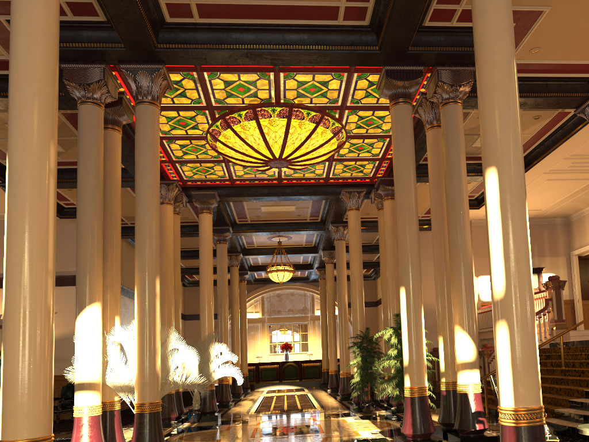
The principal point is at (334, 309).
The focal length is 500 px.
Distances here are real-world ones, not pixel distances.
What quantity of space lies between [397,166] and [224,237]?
9.81 m

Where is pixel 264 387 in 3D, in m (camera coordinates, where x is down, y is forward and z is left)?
(3.83, 24.92, 3.41)

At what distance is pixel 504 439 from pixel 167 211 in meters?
10.3

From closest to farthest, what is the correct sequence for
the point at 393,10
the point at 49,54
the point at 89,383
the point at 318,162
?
1. the point at 49,54
2. the point at 393,10
3. the point at 89,383
4. the point at 318,162

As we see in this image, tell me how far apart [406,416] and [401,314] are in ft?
5.03

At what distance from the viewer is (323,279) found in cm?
2490

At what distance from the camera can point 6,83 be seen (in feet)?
26.6

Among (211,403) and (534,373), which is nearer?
(534,373)

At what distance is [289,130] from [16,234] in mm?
6689

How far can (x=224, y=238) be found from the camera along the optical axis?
54.0 ft

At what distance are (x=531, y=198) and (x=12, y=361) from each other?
52.8ft

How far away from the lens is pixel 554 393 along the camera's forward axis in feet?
31.8

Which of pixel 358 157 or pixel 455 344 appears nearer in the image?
pixel 455 344

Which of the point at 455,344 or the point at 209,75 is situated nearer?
the point at 455,344

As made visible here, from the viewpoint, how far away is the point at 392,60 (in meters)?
7.66

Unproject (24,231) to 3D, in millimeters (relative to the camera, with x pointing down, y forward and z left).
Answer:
(-604, 3822, 2373)

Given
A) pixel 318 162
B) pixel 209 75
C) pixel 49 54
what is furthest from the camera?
pixel 318 162

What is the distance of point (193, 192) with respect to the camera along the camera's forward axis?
1292cm

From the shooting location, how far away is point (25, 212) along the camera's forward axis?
384cm

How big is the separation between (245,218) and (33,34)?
12813mm

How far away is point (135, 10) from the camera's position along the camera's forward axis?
630cm

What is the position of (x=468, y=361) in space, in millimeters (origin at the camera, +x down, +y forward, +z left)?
(770, 7561, -2046)

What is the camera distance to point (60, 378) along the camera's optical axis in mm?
14918
